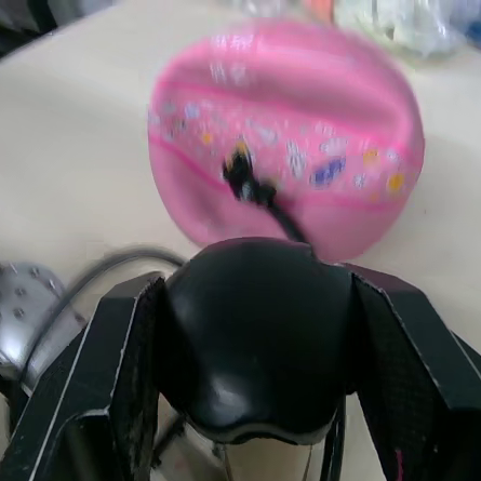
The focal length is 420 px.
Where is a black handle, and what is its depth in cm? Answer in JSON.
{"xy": [255, 346], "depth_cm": 7.4}
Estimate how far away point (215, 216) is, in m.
0.264
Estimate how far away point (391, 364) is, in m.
0.071
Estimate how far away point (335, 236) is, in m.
0.240
